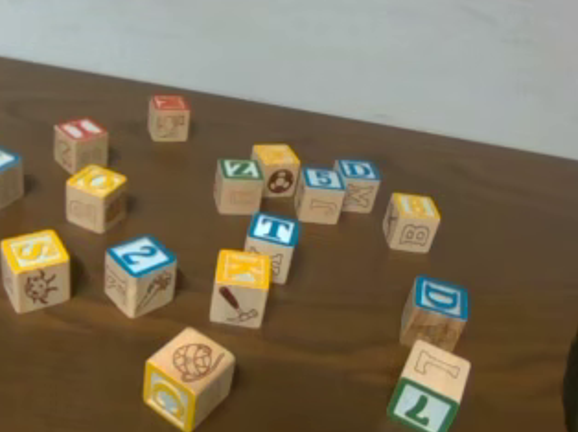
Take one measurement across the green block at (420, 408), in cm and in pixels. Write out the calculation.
Physical size ≈ 3.0 cm
Edges: (392, 395), (450, 423)
Size in pixels = √((450 − 392)² + (423 − 395)²) = 64 px
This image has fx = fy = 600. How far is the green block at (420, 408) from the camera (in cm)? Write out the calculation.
Depth = focal length × physical size / size in pixels = 600 × 3.0 / 64 = 28.1 cm
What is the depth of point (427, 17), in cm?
56.8
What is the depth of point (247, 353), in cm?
32.6
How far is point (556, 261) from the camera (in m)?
0.459
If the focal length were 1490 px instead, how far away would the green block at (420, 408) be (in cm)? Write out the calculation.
Depth = focal length × physical size / size in pixels = 1490 × 3.0 / 64 = 69.8 cm
